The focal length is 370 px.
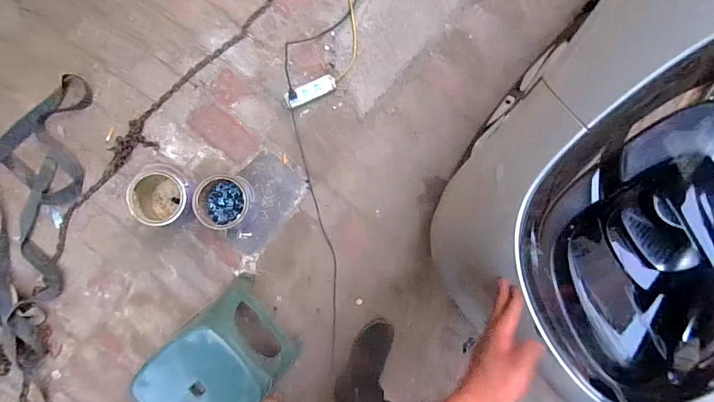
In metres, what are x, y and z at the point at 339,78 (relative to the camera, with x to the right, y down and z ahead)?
(-0.059, -0.402, 1.221)

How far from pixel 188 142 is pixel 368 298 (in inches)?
30.66

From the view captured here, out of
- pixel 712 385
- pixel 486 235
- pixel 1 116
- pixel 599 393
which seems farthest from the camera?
pixel 1 116

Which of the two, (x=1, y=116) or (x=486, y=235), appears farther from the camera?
(x=1, y=116)

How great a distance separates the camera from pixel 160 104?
1217mm

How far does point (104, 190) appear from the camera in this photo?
1205mm

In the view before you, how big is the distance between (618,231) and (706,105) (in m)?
0.166

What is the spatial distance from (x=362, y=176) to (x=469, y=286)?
1.701 feet

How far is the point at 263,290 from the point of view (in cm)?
120.9

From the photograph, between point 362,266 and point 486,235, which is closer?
point 486,235

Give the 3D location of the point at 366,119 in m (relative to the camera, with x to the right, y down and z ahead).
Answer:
(0.031, -0.265, 1.219)

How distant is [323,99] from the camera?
1.225 metres

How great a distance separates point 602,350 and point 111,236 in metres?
1.315

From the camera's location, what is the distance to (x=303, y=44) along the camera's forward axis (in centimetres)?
123.1

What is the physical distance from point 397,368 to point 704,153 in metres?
1.012

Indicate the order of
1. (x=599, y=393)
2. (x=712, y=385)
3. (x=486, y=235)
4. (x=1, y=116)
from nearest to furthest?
1. (x=712, y=385)
2. (x=599, y=393)
3. (x=486, y=235)
4. (x=1, y=116)

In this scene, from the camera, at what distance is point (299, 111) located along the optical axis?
1223 mm

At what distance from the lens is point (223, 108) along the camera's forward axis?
122.2 centimetres

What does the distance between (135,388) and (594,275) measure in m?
0.945

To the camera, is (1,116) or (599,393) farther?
(1,116)

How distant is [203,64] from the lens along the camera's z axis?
1.213 metres

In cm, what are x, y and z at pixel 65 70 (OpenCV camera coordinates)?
(-92.3, -41.3, 118.5)

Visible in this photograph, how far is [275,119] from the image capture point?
1232 mm
